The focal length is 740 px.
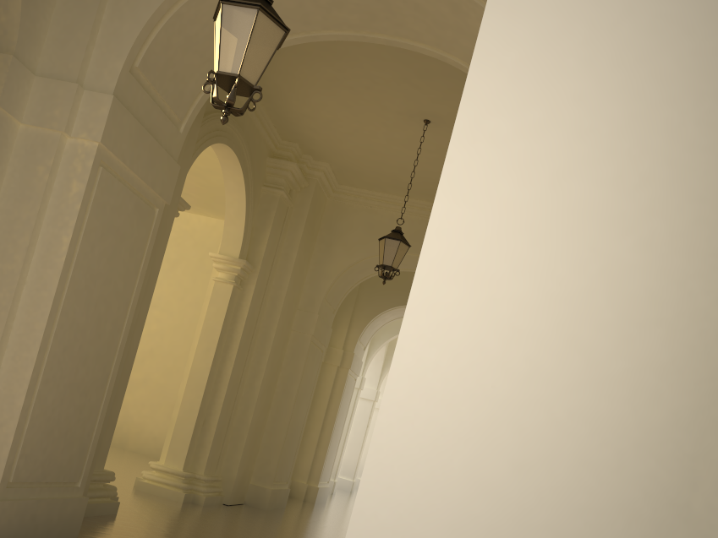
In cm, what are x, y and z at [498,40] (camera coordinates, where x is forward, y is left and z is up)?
(128, -22, 36)

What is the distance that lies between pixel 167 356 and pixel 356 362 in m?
5.12

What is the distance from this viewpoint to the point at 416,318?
1.17m

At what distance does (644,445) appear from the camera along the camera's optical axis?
107 cm

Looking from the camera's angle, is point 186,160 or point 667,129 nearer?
point 667,129

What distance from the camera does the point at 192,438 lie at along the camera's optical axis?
40.6 ft

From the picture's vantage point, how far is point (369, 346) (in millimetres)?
24381

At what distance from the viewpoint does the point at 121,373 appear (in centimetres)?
914

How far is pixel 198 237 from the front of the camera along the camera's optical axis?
20618mm

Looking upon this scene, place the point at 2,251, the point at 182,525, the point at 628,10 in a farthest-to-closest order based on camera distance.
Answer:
the point at 182,525, the point at 2,251, the point at 628,10

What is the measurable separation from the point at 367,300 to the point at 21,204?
13.3m

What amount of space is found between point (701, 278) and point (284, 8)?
708 centimetres

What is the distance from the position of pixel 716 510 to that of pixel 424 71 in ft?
31.9

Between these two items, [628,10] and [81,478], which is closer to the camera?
[628,10]

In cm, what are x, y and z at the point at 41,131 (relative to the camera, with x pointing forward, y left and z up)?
(663, 272, 116)

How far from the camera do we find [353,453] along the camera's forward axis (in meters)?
27.2

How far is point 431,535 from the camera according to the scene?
3.53 feet

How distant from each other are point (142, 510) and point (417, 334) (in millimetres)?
9851

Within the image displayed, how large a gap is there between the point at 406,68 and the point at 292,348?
627 centimetres

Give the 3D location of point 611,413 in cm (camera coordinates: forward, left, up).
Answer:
(109, -38, -21)

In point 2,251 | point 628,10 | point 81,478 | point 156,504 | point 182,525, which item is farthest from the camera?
point 156,504

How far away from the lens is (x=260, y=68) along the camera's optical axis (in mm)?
4741

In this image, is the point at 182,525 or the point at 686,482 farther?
the point at 182,525
